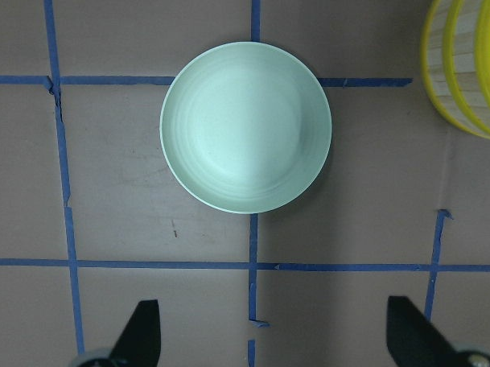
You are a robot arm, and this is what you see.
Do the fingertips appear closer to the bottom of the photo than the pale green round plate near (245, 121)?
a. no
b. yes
b
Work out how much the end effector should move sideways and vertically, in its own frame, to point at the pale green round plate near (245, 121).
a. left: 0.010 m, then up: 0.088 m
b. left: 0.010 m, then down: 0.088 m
a
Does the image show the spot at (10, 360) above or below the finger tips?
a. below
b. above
a
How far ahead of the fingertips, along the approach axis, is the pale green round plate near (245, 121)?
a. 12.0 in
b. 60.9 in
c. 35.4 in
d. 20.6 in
a
